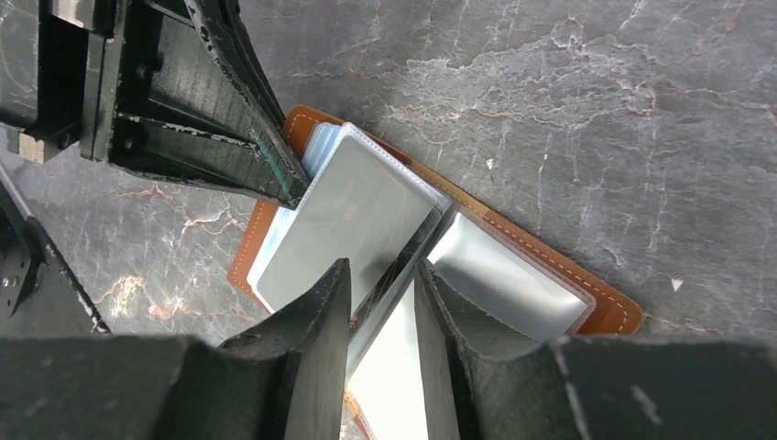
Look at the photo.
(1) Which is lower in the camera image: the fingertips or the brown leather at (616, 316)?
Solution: The brown leather at (616, 316)
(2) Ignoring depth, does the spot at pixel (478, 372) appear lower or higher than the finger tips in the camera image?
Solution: Lower
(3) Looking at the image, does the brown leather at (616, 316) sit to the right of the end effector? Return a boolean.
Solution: True
